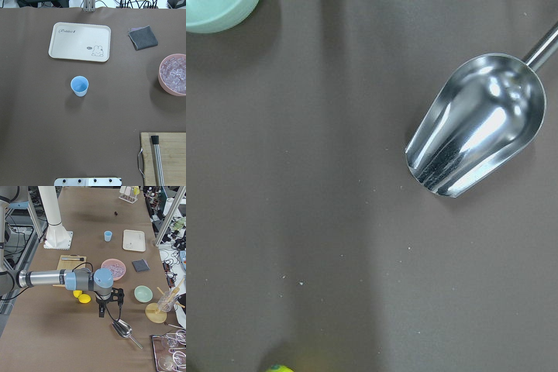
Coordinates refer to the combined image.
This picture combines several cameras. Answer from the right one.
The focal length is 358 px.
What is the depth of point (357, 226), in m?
0.372
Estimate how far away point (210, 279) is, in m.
0.373
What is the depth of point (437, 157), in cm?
35.6
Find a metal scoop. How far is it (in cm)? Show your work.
Position in the image: (477, 124)
Endpoints: (466, 62), (544, 114)
Size in pixels = √((544 - 466)² + (114 - 62)²) = 94 px
Physical size ≈ 8.8 cm
Distance from the camera = focal length × physical size / size in pixels = 358 × 8.8 / 94 = 33.5 cm
